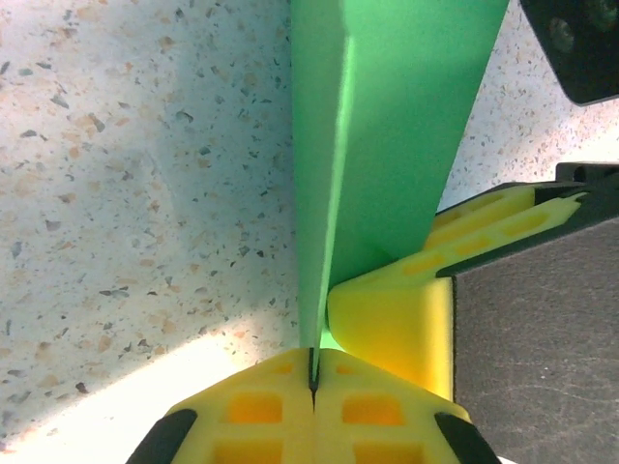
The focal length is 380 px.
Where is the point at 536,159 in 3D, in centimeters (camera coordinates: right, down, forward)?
(11.6, -3.7, 19.2)

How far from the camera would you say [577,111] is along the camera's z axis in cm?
20.8

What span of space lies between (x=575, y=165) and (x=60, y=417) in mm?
166

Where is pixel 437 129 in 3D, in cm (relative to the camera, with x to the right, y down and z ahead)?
(3.6, -2.9, 10.6)

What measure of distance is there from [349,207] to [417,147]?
2.6 cm

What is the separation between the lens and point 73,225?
0.093 m

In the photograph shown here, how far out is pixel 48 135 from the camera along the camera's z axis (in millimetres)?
89

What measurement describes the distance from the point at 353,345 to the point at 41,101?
9.6cm

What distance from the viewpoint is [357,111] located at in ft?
0.333

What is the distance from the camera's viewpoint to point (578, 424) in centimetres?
7.3

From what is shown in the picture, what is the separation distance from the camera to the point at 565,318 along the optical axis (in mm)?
70

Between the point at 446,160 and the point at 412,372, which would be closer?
the point at 412,372

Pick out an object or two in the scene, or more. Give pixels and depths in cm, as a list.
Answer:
- speckled beige table (127, 193): 9.9 cm

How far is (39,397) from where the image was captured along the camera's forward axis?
0.093 meters

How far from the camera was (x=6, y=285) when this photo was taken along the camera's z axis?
8.8cm

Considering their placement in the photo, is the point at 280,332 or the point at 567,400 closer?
the point at 567,400

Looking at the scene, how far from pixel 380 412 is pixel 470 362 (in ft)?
0.071

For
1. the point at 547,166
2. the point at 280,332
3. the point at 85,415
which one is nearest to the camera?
the point at 85,415
